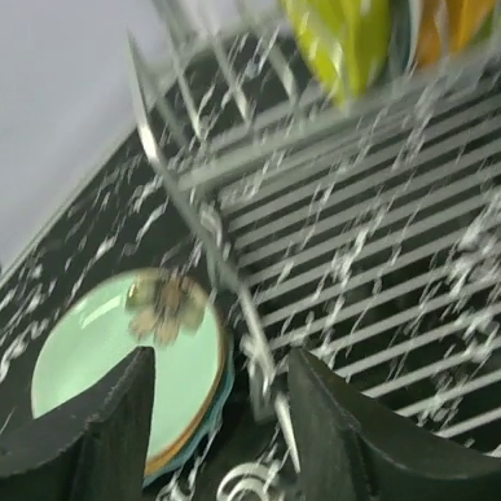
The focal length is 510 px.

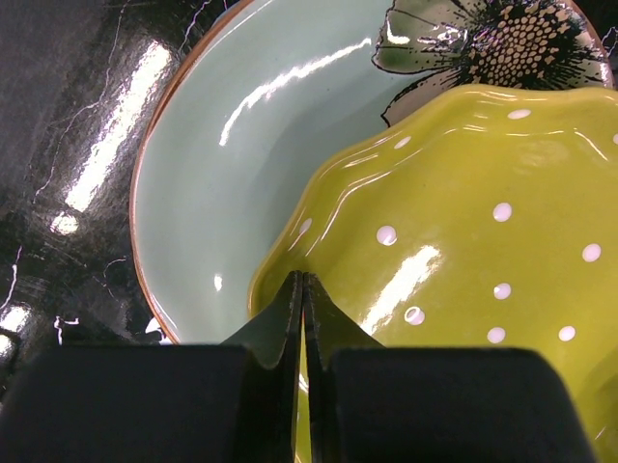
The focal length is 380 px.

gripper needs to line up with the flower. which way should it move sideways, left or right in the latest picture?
right
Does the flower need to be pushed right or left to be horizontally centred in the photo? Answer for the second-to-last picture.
right
